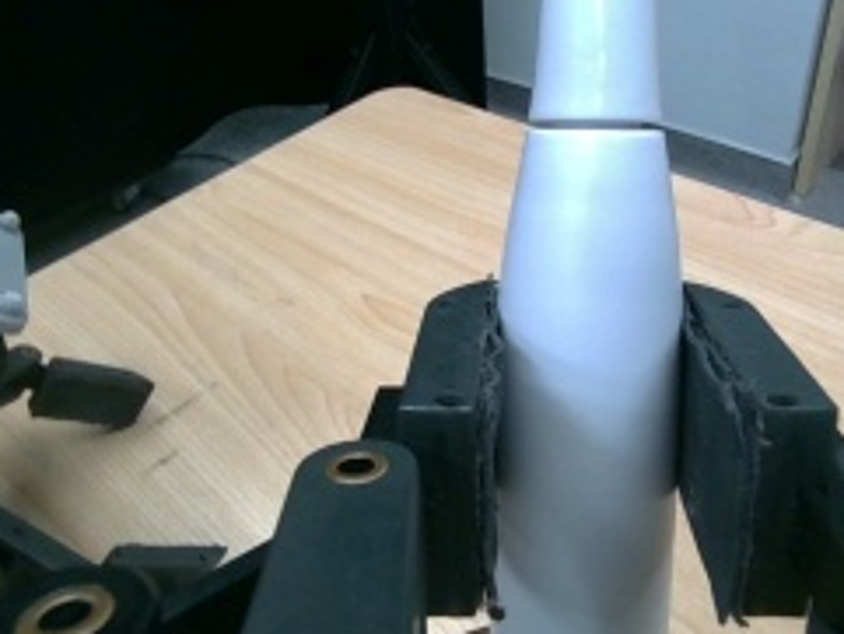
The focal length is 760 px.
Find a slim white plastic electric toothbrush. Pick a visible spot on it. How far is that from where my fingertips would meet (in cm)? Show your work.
Where the fingertips would meet: at (580, 341), depth ≈ 11.2 cm
Slim white plastic electric toothbrush: at (586, 387), depth ≈ 8.9 cm
Ahead = object depth − fingertip depth = 8.9 − 11.2 = -2.3 cm
Right of the fingertips ≈ -0.1 cm
Down from the fingertips ≈ 0.4 cm
Total distance = √(ahead² + right² + down²) = √((-2.3)² + (-0.1)² + 0.4²) = 2.3 cm
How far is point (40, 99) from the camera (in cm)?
124.1
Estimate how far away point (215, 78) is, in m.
1.49
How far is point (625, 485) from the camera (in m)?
0.09
